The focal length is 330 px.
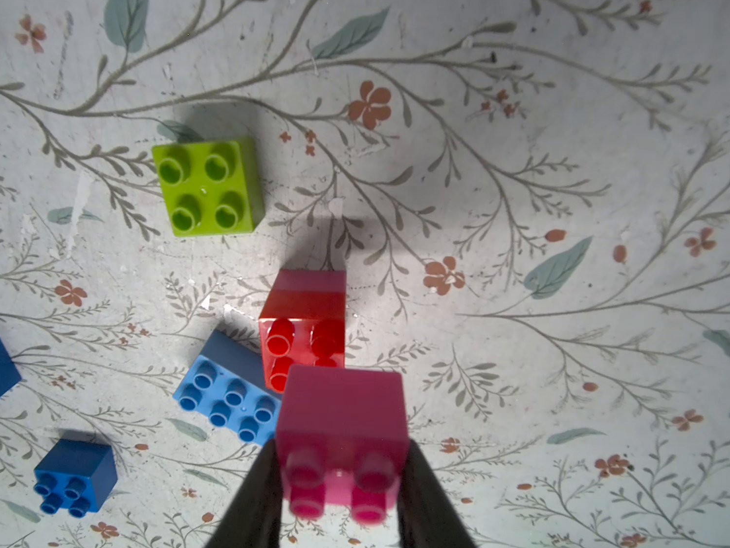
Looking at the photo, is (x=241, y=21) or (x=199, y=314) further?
(x=199, y=314)

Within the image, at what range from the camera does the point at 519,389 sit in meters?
0.18

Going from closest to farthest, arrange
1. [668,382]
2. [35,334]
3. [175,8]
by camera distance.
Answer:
1. [175,8]
2. [35,334]
3. [668,382]

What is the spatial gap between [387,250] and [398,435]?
8.4 cm

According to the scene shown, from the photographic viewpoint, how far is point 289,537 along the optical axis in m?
0.23

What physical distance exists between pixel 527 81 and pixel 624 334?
0.12 metres

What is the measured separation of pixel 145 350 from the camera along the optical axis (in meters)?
0.17

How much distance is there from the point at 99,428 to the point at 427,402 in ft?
0.64

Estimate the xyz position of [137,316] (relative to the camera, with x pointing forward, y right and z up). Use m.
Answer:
(0.159, -0.115, -0.020)

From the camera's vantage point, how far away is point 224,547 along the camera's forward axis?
59mm

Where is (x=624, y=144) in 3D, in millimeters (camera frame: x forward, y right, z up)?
(135, 101, 48)

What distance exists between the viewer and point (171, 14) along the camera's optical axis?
110 millimetres

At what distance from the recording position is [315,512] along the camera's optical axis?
0.09 meters

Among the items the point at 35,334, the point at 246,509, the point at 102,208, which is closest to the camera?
the point at 246,509

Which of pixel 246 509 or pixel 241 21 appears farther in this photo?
pixel 241 21

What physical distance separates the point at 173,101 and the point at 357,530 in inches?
10.40

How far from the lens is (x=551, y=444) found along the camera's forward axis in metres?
0.20

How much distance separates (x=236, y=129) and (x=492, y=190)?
0.350 feet

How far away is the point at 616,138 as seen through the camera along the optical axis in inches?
5.27

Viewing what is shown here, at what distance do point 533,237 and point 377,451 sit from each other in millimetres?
113

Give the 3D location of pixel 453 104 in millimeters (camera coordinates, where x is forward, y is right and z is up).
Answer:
(126, 33, 60)

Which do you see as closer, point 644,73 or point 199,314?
point 644,73

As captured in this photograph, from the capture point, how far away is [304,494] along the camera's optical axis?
0.08 m
